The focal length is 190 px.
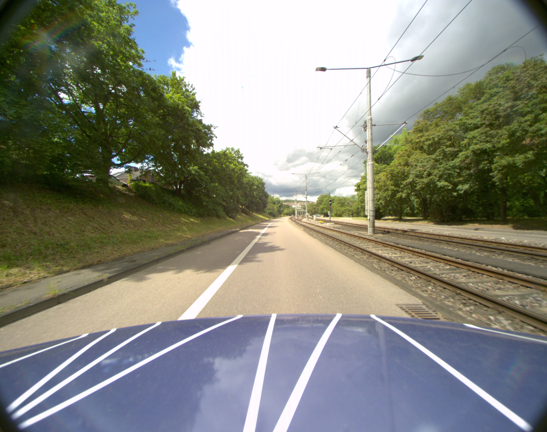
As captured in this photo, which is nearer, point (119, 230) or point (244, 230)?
point (119, 230)

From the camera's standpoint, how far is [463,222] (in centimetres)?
1853

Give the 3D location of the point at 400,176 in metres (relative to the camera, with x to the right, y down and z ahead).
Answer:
(15.60, -5.15, 23.86)

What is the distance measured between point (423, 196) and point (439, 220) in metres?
4.10

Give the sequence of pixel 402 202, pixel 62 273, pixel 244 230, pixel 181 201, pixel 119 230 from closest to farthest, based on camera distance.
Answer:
1. pixel 62 273
2. pixel 119 230
3. pixel 181 201
4. pixel 244 230
5. pixel 402 202

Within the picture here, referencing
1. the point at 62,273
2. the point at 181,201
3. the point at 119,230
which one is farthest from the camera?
the point at 181,201

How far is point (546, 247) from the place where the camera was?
699cm

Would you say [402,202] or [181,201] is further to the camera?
[402,202]

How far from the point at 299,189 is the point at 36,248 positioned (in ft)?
132

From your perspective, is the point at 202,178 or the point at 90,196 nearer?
the point at 90,196

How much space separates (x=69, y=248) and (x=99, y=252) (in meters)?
0.81

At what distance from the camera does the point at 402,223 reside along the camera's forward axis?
928 inches

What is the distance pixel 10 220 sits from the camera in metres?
6.80

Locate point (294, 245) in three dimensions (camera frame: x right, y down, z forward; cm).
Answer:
(110, 151, 1058)

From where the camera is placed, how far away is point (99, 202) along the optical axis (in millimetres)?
12089

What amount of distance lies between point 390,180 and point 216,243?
24140mm

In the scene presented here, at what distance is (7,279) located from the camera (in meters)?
4.63

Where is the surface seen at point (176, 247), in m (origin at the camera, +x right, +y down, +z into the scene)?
(-5.09, 1.53, 9.99)

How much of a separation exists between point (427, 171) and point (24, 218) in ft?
91.2

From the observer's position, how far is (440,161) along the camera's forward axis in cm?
1895

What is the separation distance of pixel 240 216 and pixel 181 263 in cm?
3315

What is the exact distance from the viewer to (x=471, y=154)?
14.1 metres

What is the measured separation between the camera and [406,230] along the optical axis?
15.0m
